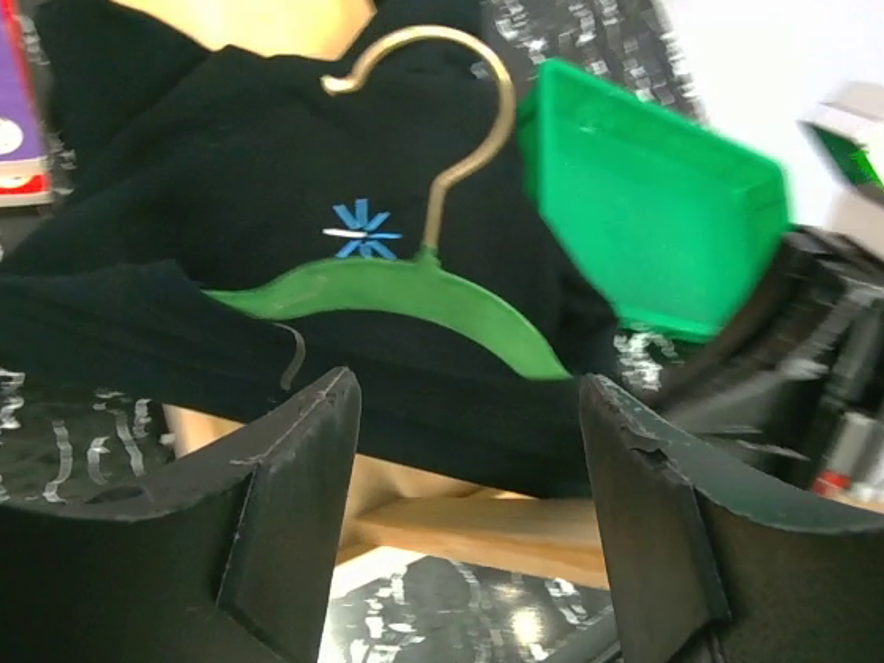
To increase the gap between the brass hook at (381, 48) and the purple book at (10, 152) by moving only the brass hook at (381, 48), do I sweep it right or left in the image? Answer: right
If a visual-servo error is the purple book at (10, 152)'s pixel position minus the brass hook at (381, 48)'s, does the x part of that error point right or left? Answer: left
